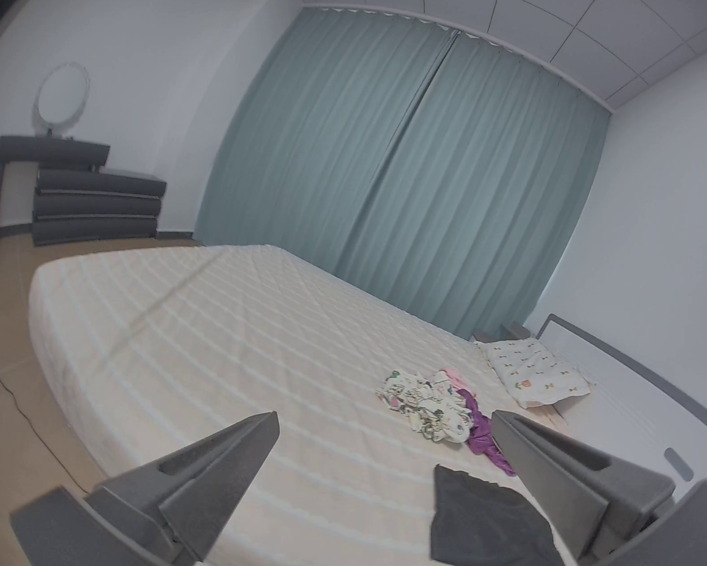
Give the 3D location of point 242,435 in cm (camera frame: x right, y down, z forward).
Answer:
(-4.0, 5.1, 6.7)

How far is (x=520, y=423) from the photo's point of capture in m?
0.062

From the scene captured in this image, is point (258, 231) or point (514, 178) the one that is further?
point (258, 231)

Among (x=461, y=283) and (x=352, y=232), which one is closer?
(x=461, y=283)

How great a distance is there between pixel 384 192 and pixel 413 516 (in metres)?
1.880

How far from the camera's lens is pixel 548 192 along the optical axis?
4.666 feet

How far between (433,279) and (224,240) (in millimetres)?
2028

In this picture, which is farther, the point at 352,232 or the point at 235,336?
the point at 352,232

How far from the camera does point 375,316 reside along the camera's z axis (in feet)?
3.964

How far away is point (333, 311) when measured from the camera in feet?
3.455

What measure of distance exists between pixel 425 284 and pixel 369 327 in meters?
0.918

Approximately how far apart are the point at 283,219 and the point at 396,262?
1.070 meters

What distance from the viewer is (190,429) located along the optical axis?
12.21 inches

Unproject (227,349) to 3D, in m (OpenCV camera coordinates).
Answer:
(-0.323, 0.161, 0.542)

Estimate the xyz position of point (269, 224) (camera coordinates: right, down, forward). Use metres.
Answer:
(-0.767, -0.537, 2.074)

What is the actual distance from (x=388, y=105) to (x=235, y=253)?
1651mm

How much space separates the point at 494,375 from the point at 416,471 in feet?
2.907

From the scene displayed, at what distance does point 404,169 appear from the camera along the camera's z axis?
1711 millimetres

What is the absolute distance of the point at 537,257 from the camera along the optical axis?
152.2 cm

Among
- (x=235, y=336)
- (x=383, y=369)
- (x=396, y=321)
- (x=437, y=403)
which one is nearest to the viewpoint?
(x=437, y=403)

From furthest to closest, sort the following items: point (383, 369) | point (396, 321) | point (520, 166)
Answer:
point (520, 166) → point (396, 321) → point (383, 369)

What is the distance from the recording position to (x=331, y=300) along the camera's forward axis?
1168mm

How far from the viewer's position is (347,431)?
446mm
